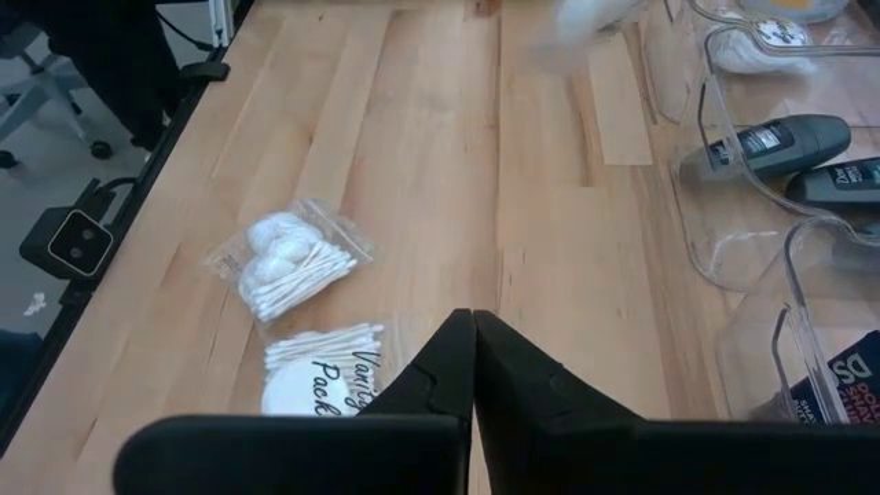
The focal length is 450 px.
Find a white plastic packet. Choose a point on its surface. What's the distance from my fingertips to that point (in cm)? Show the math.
Where the fingertips would meet: pixel (480, 326), depth ≈ 10.9 cm
White plastic packet: pixel (304, 246), depth ≈ 34.4 cm
Forward = object depth − fingertip depth = 34.4 − 10.9 = 23.5 cm
Right of the fingertips ≈ -11.3 cm
Down from the fingertips ≈ -2.1 cm
Distance = √(forward² + right² + down²) = √(23.5² + (-11.3)² + (-2.1)²) = 26.2 cm
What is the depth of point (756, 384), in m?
0.284
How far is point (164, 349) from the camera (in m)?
0.332
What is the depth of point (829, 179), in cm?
33.0
